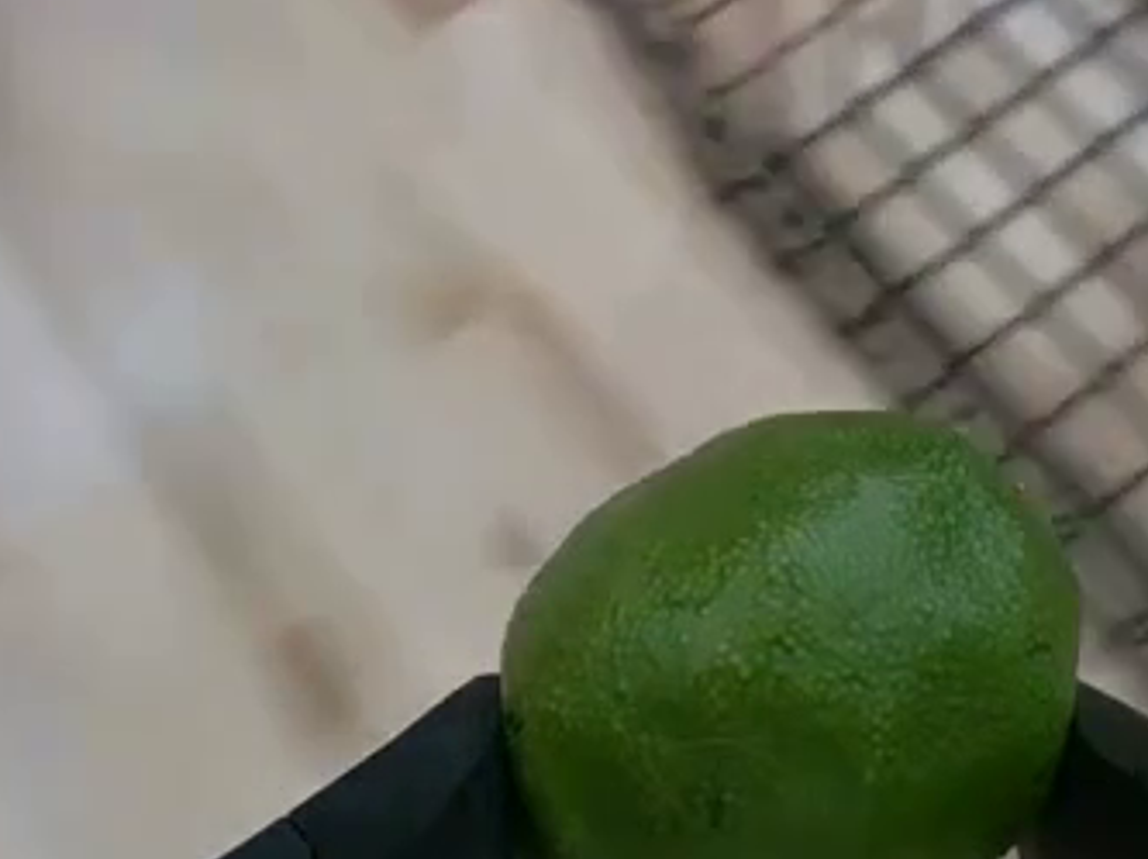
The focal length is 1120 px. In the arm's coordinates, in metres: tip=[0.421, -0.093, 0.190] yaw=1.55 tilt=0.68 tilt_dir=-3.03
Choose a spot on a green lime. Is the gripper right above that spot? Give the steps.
Green lime: pixel (794, 681)
Where the gripper would land: (792, 733)
Gap right in the picture ≈ 0.000 m
Gap up in the picture ≈ -0.001 m
Picture right, in the arm's axes = (cos(yaw), sin(yaw)) = (cos(1.55), sin(1.55)) = (0.021, 1.000)
Picture up, in the arm's axes = (-sin(yaw), cos(yaw)) = (-1.000, 0.021)
Move = gap right × picture right + gap up × picture up = 0.000 × (0.021, 1.000) + (-0.001) × (-1.000, 0.021) = (0.001, 0.000) m
New position = tip + move = (0.421, -0.093) + (0.001, 0.000) = (0.422, -0.093) m
Length of the move = √(0.001² + 0.000²) = 0.001 m
Lined up (within 0.02 m)? 0.001 < 0.02, so yes
